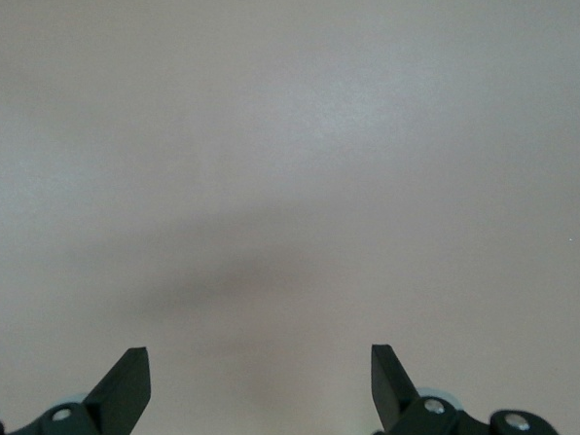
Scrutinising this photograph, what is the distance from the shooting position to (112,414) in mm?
119

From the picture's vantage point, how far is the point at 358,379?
651 millimetres

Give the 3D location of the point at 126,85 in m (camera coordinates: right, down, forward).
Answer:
(-0.259, -0.209, 0.586)

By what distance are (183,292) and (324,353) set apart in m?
0.262

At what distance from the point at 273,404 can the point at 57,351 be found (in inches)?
15.38

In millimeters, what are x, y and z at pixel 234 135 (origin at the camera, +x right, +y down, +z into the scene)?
(-89, -129, 595)

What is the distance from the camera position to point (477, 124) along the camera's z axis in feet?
1.920

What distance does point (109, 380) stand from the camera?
12.3cm

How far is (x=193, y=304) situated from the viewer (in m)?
0.637

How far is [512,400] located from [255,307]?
47.4cm

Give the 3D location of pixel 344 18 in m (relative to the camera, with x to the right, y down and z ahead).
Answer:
(0.081, -0.302, 0.565)

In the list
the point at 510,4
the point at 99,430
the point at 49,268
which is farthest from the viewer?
the point at 49,268

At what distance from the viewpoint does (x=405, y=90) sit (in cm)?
58.0

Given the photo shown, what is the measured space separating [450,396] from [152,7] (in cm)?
80.1

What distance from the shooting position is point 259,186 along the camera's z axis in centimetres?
60.6

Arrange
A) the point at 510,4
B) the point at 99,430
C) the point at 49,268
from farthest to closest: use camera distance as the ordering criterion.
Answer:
the point at 49,268
the point at 510,4
the point at 99,430

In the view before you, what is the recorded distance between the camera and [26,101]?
59.2 centimetres

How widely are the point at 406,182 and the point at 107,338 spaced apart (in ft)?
1.870

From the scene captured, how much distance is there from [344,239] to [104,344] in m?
0.451

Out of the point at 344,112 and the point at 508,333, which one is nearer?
the point at 344,112

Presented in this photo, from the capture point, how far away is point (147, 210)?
24.21 inches

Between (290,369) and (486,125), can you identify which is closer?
(486,125)
